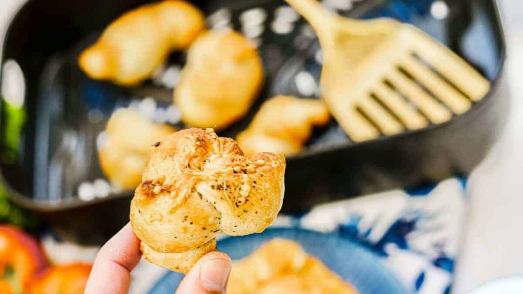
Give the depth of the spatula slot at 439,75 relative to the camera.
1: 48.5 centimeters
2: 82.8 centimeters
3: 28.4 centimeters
1
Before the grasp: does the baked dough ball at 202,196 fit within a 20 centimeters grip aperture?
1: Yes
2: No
1
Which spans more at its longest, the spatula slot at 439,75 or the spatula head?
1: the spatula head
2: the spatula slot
1
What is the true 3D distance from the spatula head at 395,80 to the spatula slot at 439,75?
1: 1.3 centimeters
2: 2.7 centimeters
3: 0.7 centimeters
2
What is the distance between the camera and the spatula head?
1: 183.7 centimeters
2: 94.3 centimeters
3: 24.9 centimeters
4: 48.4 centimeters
4
